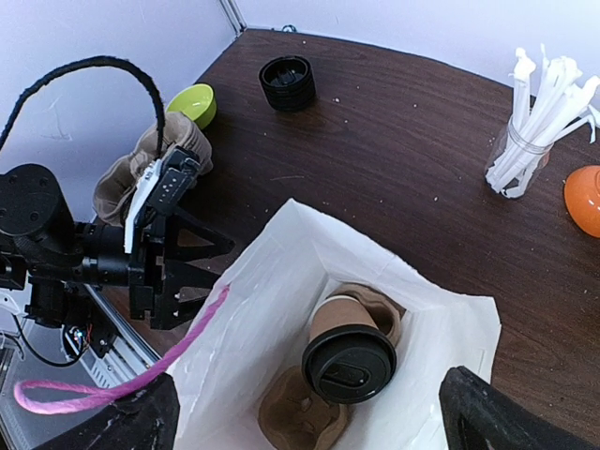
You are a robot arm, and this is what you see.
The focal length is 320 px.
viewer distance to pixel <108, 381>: 43.3 cm
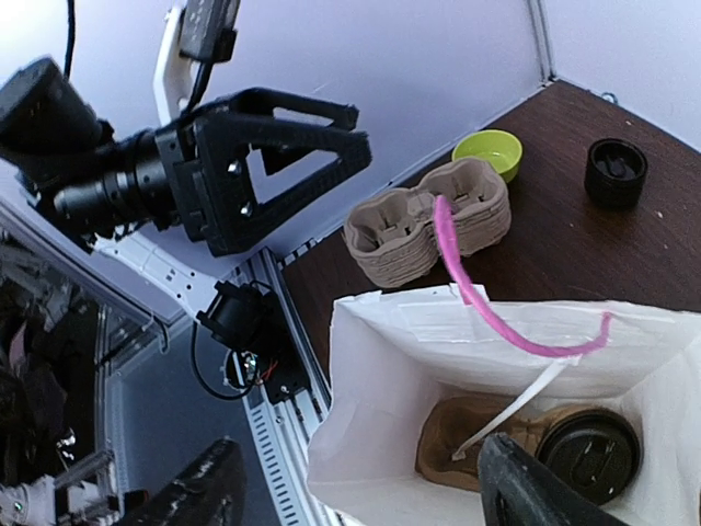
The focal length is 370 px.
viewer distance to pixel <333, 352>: 20.5 cm
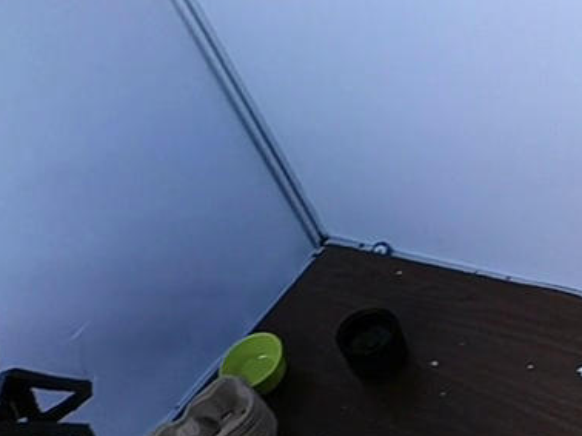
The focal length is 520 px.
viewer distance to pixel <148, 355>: 87.7 cm
